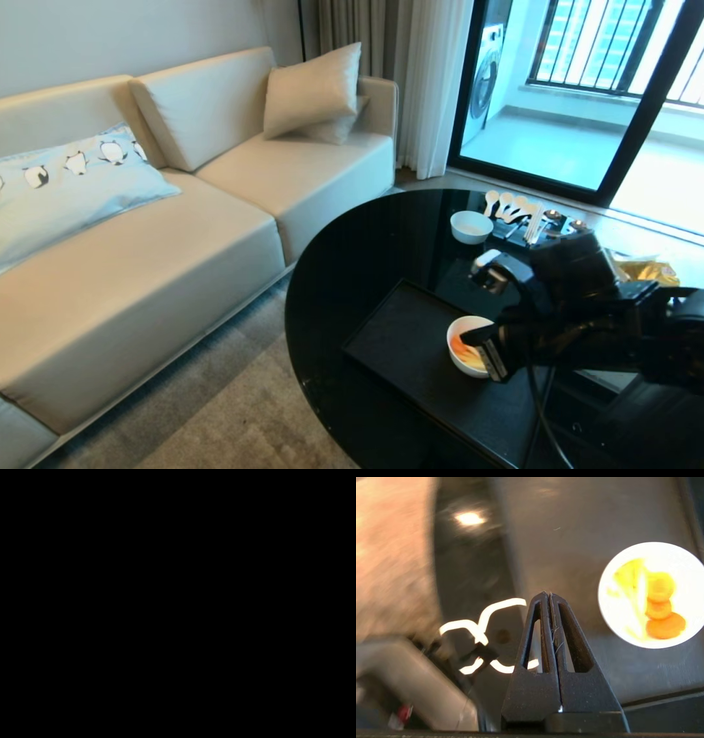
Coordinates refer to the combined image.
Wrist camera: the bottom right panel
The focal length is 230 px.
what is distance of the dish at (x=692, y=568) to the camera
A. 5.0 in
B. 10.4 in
B
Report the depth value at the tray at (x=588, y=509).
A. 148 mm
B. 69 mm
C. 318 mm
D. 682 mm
C
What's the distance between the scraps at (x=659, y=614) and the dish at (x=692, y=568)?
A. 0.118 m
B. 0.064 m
B
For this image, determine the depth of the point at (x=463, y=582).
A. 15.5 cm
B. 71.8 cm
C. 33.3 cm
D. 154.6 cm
C
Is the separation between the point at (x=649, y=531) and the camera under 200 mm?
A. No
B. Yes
A
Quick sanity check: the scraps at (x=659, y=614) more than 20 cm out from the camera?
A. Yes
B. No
A
